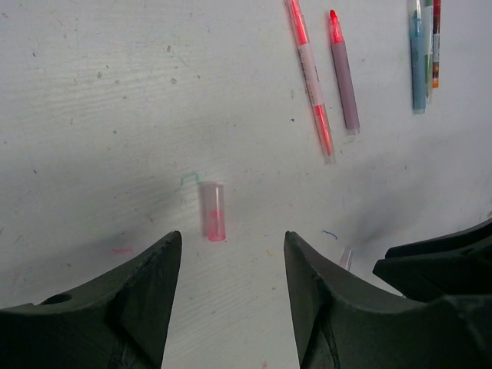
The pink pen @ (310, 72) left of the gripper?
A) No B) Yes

A

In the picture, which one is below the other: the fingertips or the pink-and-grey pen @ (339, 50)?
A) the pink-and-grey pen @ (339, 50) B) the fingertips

B

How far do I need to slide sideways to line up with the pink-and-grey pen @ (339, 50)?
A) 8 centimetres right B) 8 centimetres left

A

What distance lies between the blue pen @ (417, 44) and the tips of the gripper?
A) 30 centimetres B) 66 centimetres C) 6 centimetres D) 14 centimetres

A

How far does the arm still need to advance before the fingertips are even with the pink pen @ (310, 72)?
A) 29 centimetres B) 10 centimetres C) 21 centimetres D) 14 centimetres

D

